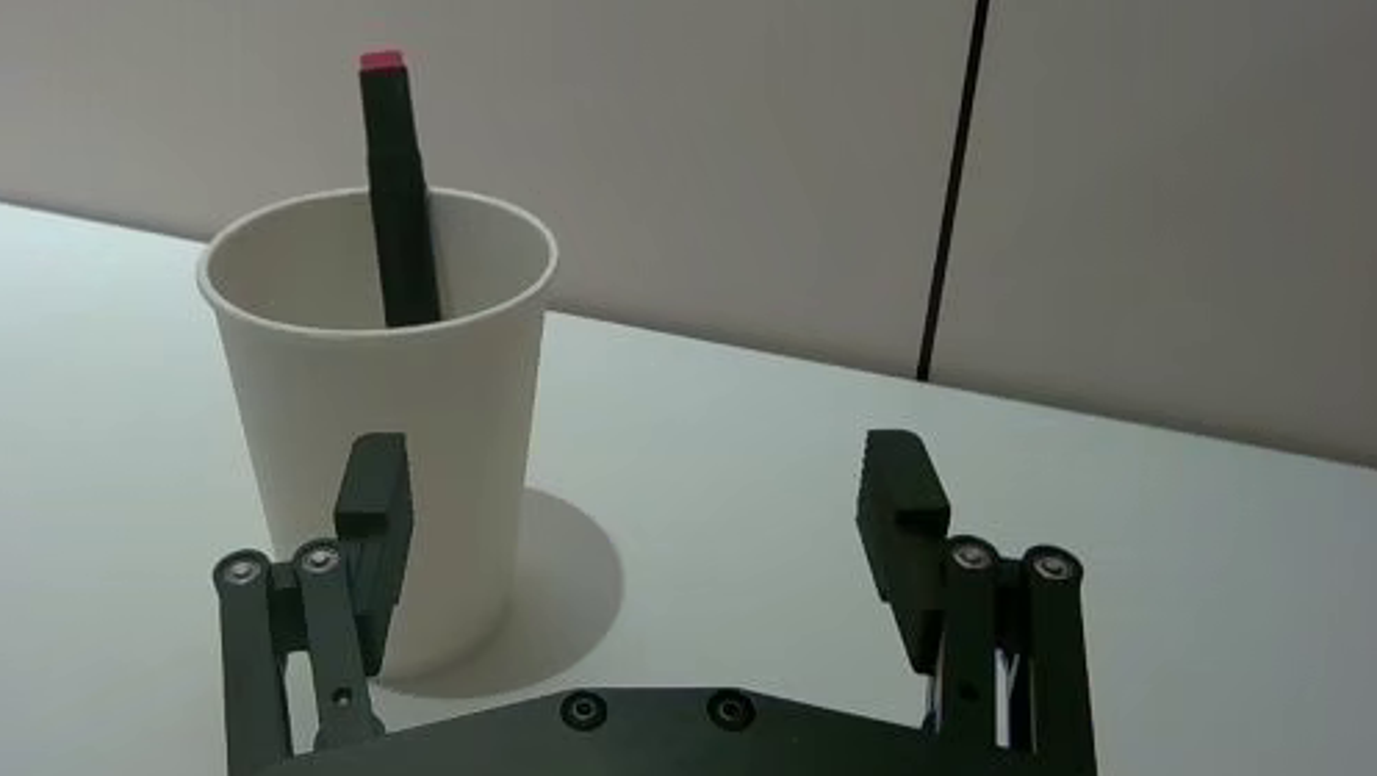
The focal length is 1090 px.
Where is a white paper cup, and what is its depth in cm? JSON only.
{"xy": [325, 378], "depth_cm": 24.0}
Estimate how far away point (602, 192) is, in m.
0.465
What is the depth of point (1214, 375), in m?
0.405
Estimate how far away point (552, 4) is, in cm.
43.9
